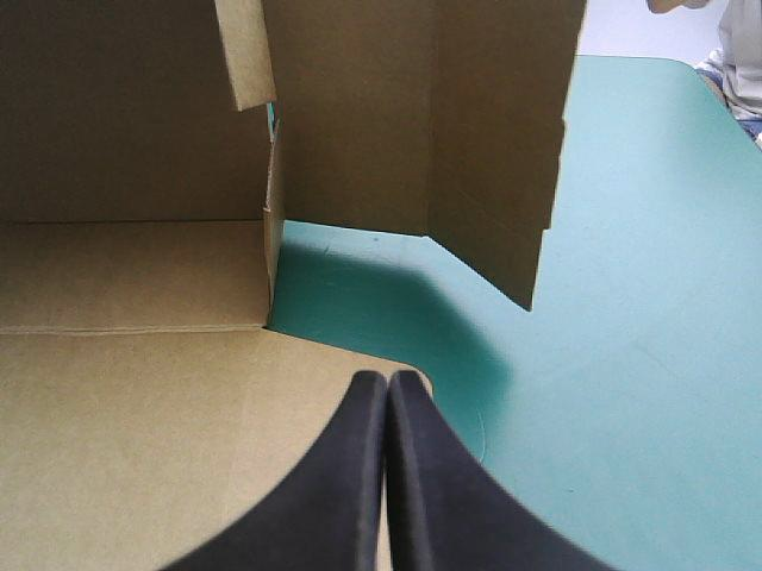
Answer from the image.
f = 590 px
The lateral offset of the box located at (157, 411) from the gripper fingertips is twelve centimetres left.
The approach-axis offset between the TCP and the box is fifteen centimetres.
